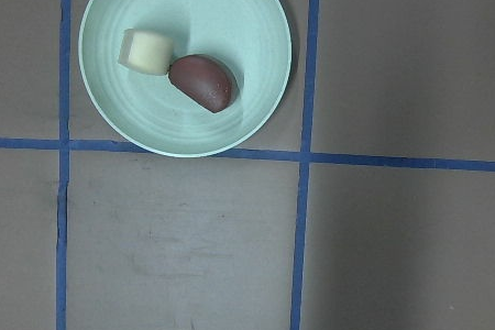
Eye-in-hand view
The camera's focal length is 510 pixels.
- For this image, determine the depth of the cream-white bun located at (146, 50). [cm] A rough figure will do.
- ~45 cm.
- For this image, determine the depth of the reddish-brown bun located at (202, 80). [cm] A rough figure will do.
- ~46 cm.
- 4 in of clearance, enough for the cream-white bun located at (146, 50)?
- Yes.
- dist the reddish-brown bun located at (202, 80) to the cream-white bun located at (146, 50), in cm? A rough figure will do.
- ~5 cm.
